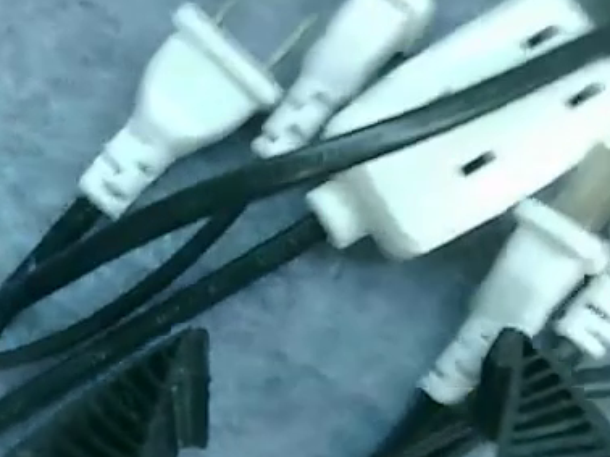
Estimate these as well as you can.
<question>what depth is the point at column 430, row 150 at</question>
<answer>12.3 centimeters, roughly.</answer>
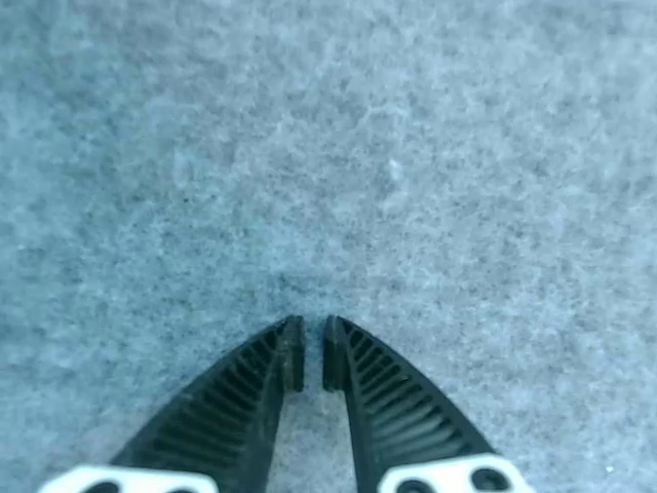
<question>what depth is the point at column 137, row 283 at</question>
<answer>11.4 centimeters, roughly.</answer>
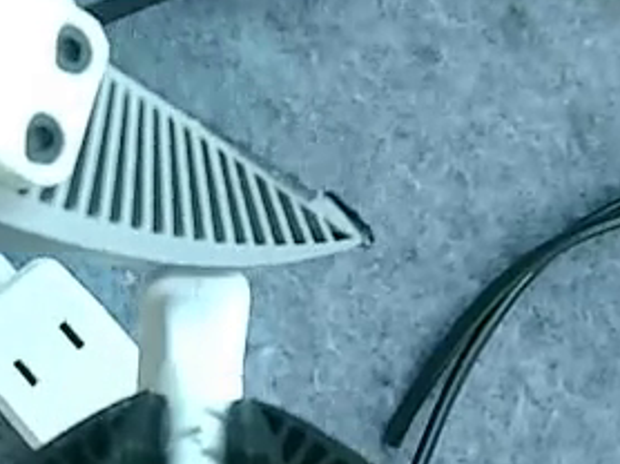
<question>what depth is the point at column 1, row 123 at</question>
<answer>11.2 centimeters, roughly.</answer>
